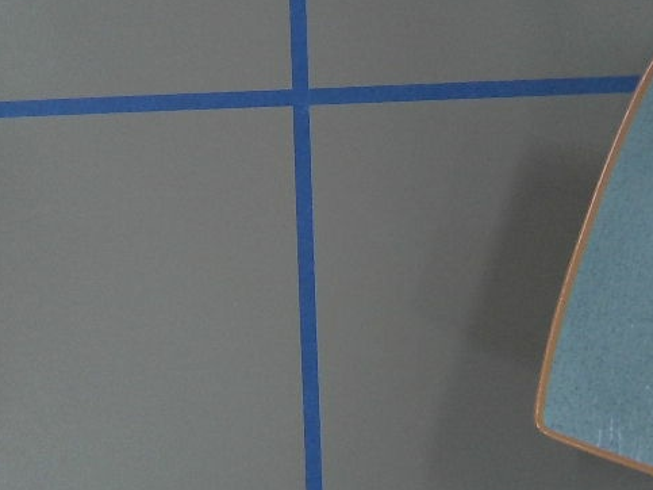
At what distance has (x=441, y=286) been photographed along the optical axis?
0.388 meters

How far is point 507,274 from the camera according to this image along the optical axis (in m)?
0.389

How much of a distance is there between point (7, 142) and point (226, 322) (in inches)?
6.90

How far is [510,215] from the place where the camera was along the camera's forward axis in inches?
15.27

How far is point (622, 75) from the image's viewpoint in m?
0.387

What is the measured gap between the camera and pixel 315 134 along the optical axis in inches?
15.10

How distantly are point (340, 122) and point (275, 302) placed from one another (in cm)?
11.7

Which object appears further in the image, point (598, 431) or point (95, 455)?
point (95, 455)

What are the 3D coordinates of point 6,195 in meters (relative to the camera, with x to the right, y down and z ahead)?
(-0.199, -0.031, 0.380)

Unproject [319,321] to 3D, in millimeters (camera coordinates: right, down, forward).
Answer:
(-4, 47, 388)

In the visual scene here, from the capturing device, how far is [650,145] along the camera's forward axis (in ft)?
1.078

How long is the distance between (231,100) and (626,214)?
23.0cm

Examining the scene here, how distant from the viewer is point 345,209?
38.5cm

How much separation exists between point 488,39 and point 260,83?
14.0cm

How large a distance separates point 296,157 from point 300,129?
1.7 cm

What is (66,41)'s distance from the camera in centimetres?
37.7

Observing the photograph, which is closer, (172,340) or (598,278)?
(598,278)

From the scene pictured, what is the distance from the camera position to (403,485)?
392 mm

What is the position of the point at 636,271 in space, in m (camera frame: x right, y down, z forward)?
(0.159, 0.014, 0.331)

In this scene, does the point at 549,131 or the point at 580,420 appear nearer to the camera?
the point at 580,420

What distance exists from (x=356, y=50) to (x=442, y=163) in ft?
0.282
